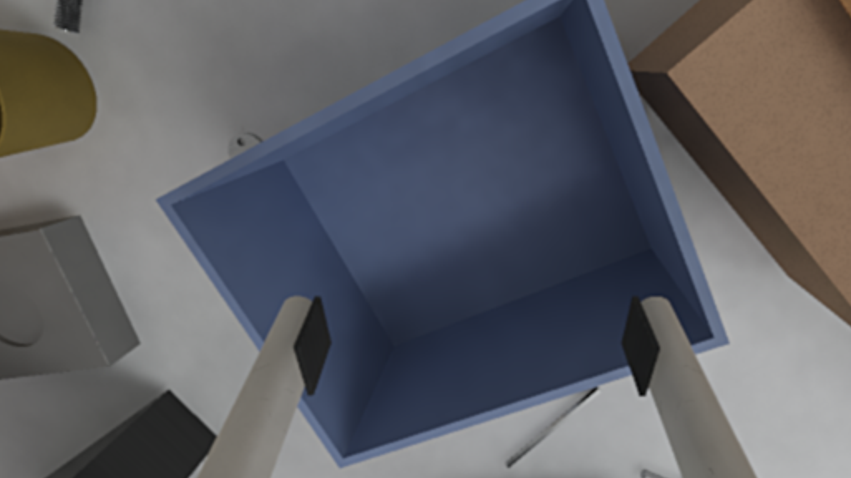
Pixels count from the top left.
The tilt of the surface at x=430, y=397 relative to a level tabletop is 90 deg.
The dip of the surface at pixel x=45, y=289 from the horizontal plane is 0 deg.
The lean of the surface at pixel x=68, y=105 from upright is 3 deg.
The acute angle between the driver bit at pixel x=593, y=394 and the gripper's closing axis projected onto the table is 50 deg.
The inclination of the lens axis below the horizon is 67 deg.
